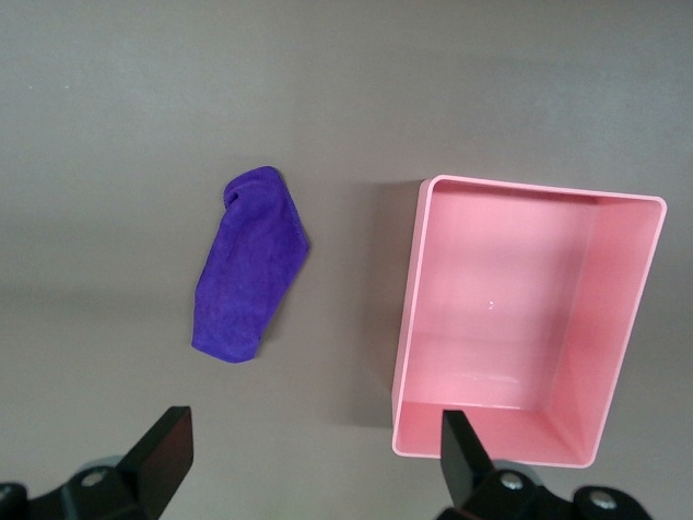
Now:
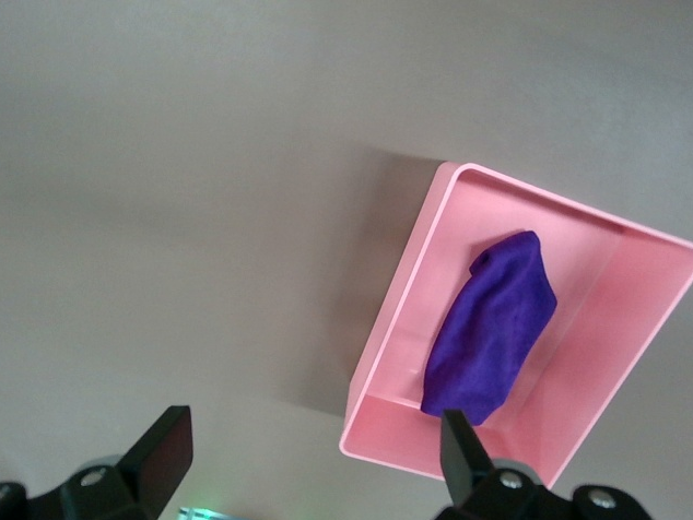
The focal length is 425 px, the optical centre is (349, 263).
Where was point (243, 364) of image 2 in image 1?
[292, 397]
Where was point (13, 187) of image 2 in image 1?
[75, 285]
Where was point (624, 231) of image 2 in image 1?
[597, 201]
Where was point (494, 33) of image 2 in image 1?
[437, 68]
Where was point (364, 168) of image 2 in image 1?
[357, 202]
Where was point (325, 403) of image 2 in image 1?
[373, 418]
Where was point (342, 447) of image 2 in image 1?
[394, 449]
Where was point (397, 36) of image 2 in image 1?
[358, 90]
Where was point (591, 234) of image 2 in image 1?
[569, 211]
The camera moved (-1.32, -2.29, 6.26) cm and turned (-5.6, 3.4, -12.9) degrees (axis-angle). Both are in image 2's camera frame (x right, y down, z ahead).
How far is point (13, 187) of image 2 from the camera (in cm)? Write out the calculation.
Same point in image 1: (75, 285)
Lens distortion: small
With the camera's turn undone = (75, 285) rotated by (5.6, -3.4, 12.9) degrees = (43, 176)
Shift in x = 43 - 13 = 30 px
Pixels from centre = 43 - 349 = -306 px
Depth = (focal length * move right - pixels from centre * move ahead) / shift = (425 * (-1.32) - (-306) * 6.26) / 30 = (-561 - (-1915.56)) / 30 = 1354.56 / 30 = 45.2 cm
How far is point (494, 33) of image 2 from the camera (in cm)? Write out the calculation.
Same point in image 1: (437, 68)
Lens distortion: small
With the camera's turn undone = (437, 68) rotated by (5.6, -3.4, 12.9) degrees = (462, 42)
Shift in x = 462 - 494 = -32 px
Pixels from centre = 462 - 349 = 113 px
Depth = (focal length * move right - pixels from centre * move ahead) / shift = (425 * (-1.32) - 113 * 6.26) / (-32) = (-561 - 707.38) / (-32) = -1268.38 / (-32) = 39.6 cm
